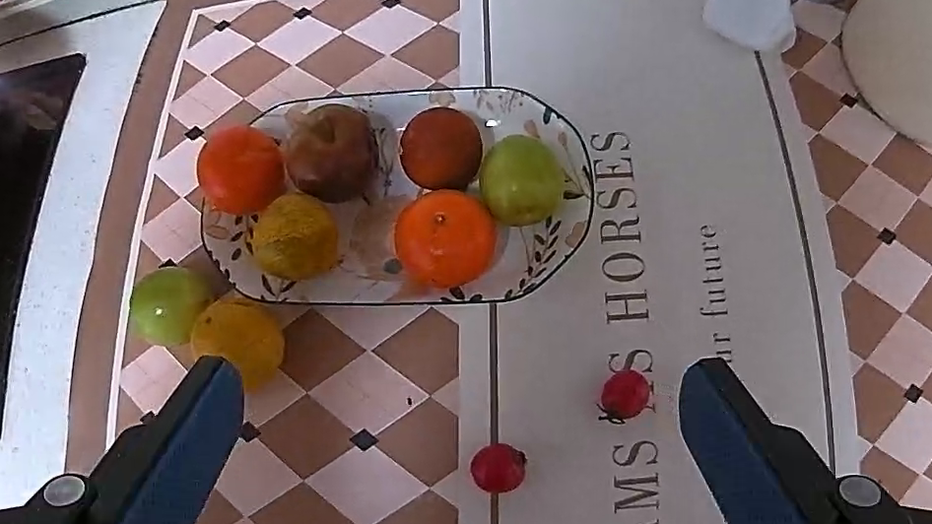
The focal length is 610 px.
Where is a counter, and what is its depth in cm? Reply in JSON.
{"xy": [660, 61], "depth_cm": 46.6}
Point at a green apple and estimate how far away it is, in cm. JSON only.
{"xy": [521, 178], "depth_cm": 37.5}
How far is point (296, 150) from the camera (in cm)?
39.7
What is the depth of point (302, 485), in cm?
36.3
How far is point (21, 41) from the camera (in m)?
0.596
